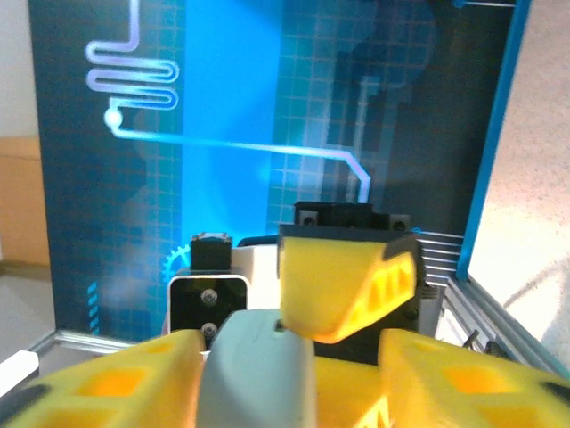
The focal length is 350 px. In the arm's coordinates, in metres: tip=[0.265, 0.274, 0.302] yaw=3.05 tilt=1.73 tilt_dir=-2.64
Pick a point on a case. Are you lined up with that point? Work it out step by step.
Case: at (257, 374)
Spot straight below the gripper: (291, 347)
Error right in the picture ≈ -0.009 m
Error up in the picture ≈ -0.011 m
Picture right, in the arm's axes = (cos(yaw), sin(yaw)) = (cos(3.05), sin(3.05)) = (-0.996, 0.091)
Picture up, in the arm's axes = (-sin(yaw), cos(yaw)) = (-0.091, -0.996)
Move = error right × picture right + error up × picture up = -0.009 × (-0.996, 0.091) + (-0.011) × (-0.091, -0.996) = (0.010, 0.010) m
Goal = tip + move = (0.265, 0.274) + (0.010, 0.010) = (0.275, 0.284) m
Distance to move = √(0.010² + 0.010²) = 0.014 m
Lined up (within 0.02 m)? 0.014 < 0.02, so yes
